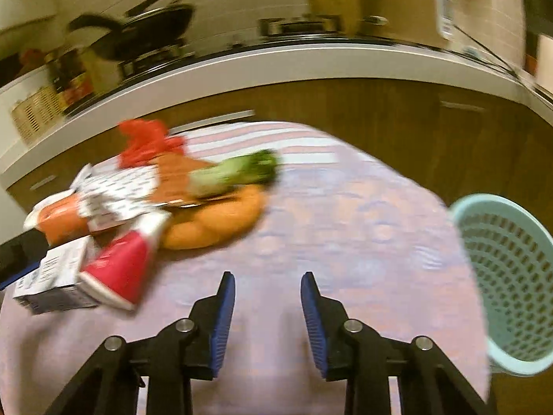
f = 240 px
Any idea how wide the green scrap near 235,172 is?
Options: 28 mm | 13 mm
28 mm

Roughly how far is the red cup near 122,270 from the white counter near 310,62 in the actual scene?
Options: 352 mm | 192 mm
352 mm

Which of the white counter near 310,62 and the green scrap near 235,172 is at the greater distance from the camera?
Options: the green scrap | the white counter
the white counter

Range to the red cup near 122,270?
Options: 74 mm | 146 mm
146 mm

